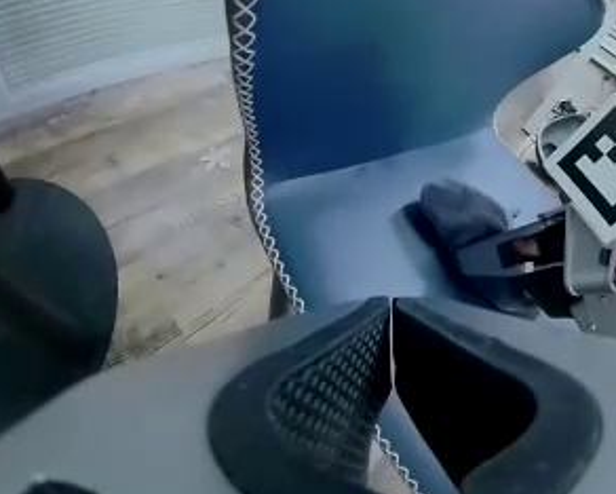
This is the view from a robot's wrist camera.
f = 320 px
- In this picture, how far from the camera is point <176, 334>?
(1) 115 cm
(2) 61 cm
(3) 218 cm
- 2
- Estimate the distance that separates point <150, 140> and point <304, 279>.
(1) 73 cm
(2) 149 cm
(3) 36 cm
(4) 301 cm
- 1
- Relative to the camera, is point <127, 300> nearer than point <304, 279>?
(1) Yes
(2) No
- 2
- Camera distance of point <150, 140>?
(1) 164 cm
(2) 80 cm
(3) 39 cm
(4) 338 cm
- 2
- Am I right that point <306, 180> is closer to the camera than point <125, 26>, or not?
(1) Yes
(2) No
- 1
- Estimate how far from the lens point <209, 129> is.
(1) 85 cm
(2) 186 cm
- 1
